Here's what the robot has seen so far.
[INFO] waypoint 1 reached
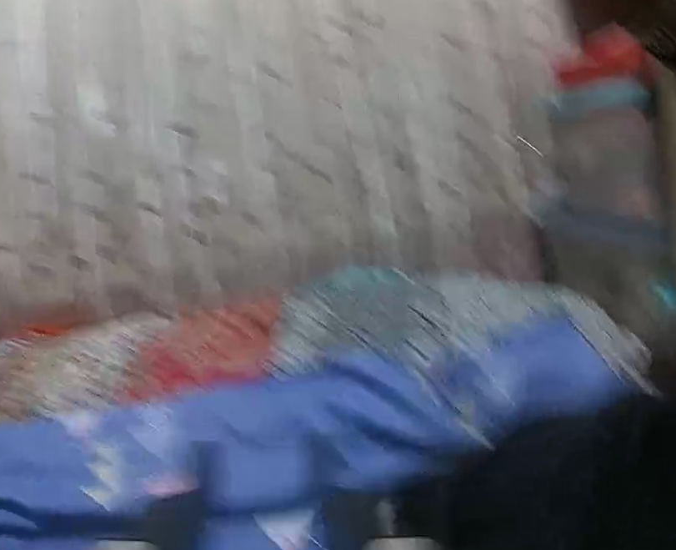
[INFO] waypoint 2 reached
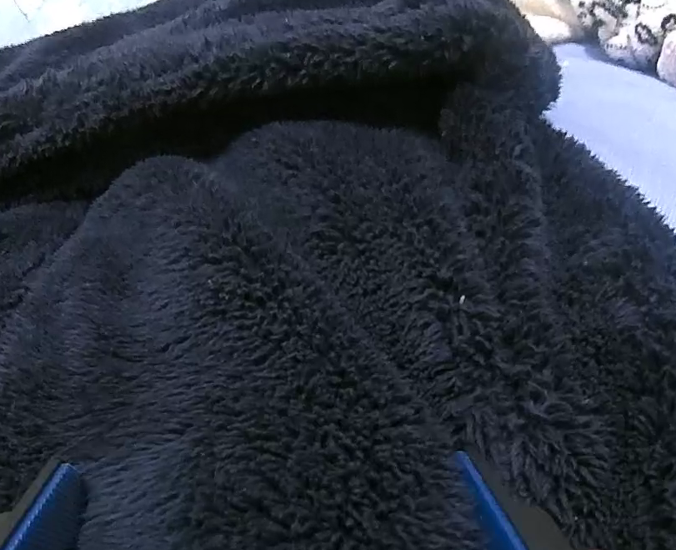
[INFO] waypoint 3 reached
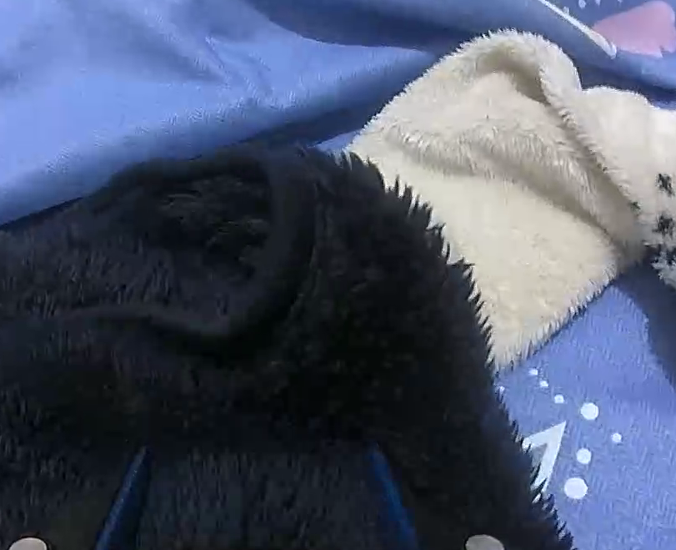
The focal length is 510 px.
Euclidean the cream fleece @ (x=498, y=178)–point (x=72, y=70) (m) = 0.2
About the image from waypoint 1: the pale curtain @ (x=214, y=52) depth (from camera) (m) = 1.3
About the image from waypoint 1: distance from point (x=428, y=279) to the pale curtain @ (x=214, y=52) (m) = 0.9
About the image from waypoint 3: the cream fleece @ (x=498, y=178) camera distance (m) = 0.2
